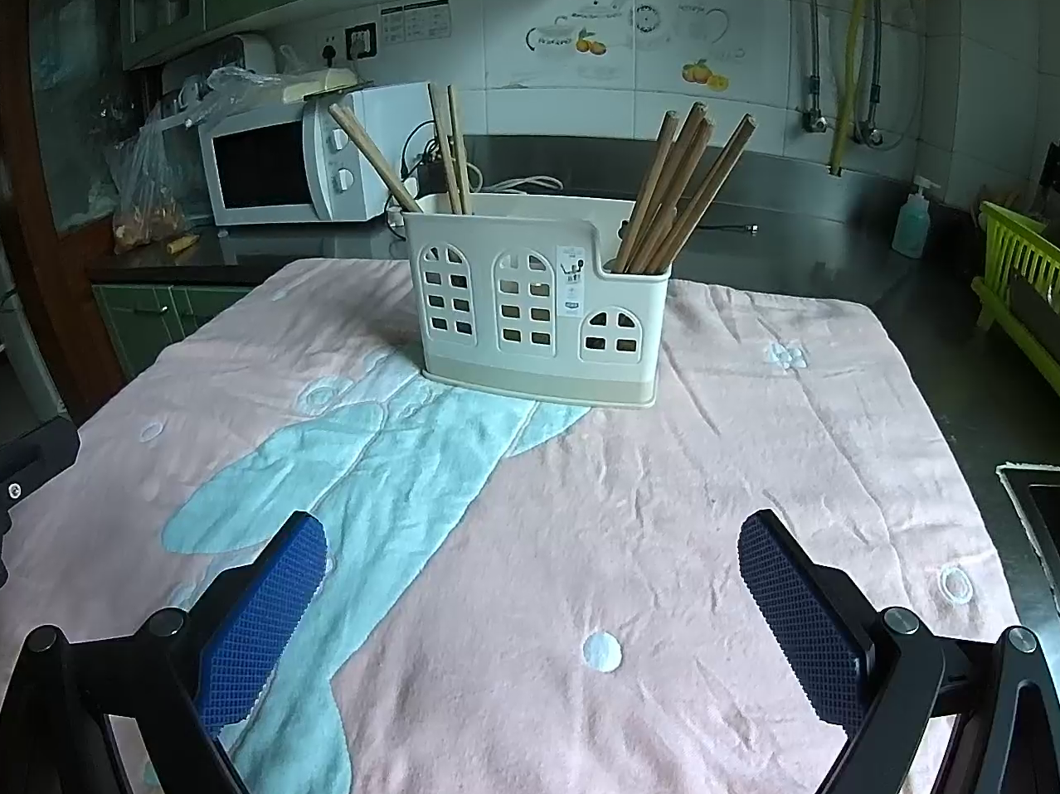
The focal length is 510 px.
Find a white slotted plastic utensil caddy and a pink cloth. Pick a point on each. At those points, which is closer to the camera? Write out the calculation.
White slotted plastic utensil caddy: at (518, 304), depth ≈ 36.0 cm
Pink cloth: at (504, 764), depth ≈ 17.3 cm
Depths: 17.3 < 36.0
Closer: pink cloth
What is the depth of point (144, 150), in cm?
91.2
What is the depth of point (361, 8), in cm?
95.0
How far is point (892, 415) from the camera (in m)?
0.358
